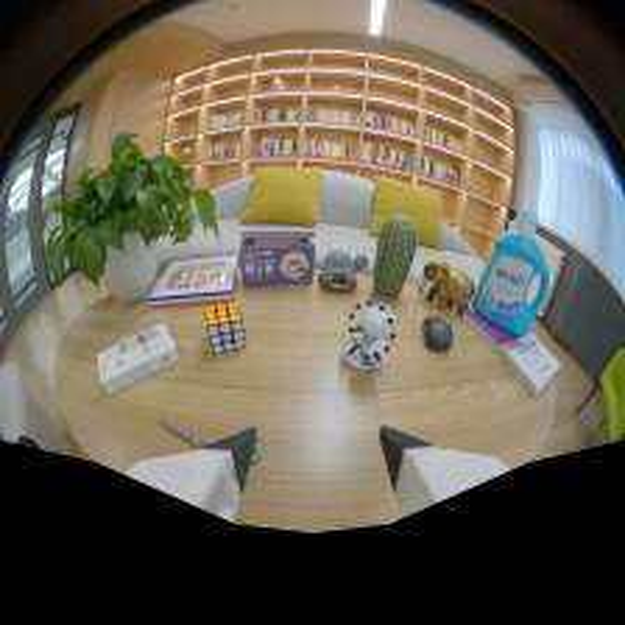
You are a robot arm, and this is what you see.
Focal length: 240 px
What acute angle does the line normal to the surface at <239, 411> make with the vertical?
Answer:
0°.
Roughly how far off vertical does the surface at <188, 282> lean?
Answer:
89°.
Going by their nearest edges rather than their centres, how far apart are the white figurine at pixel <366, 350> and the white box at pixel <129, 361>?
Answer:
25.2 centimeters.
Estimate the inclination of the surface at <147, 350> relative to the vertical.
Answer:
89°.
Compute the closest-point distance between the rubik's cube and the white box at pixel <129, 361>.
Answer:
5.2 centimeters.
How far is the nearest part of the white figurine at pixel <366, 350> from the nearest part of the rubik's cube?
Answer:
15.1 centimeters.
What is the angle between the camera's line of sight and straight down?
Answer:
56°.
